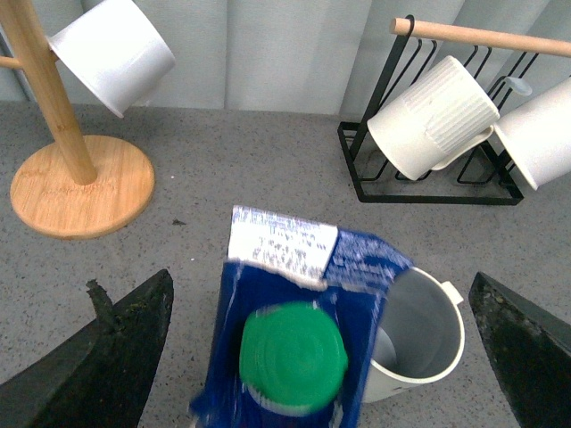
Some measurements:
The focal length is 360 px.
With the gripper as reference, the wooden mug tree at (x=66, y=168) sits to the left.
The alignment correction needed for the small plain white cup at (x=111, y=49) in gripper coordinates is 14 centimeters to the left and 5 centimeters up.
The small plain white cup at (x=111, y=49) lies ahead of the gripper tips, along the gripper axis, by 20 centimeters.
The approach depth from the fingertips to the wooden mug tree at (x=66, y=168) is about 26 centimeters.
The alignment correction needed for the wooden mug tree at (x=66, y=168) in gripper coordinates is 23 centimeters to the left and 7 centimeters down.
